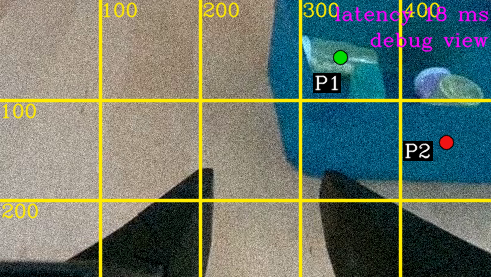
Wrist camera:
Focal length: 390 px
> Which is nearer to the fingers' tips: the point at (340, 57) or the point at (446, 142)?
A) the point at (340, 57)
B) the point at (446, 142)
B)
